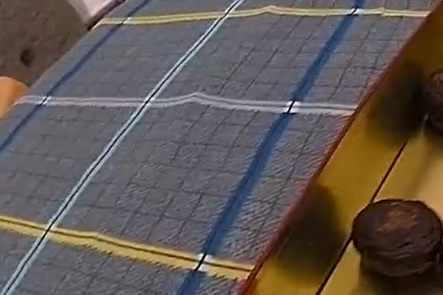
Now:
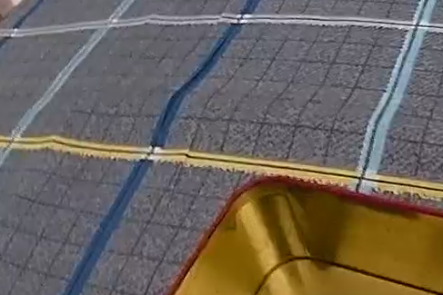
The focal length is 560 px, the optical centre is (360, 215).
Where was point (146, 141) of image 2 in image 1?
[349, 6]
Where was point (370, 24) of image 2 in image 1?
out of view
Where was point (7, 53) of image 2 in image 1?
out of view
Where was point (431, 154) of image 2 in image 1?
out of view
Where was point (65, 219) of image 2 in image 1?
[294, 43]
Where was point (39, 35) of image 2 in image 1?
out of view
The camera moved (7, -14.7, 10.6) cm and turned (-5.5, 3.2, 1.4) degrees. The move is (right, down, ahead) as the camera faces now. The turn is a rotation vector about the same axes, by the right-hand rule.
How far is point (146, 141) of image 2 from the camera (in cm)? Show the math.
In image 1: (349, 6)
Lens distortion: too large to triangulate
Depth by eye ≈ 25.4 cm
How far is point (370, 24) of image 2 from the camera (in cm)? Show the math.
In image 1: out of view, so can't triangulate
Depth by eye ≈ 28.8 cm
